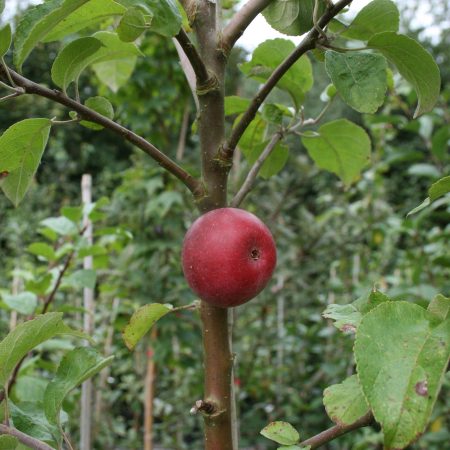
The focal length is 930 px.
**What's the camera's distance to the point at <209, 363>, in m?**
0.646 metres

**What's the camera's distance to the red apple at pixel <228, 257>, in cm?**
66.2 centimetres

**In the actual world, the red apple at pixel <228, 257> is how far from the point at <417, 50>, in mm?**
192 millimetres

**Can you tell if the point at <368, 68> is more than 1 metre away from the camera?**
No

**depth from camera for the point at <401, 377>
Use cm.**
49.9 centimetres

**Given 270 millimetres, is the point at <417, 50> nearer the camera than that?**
No

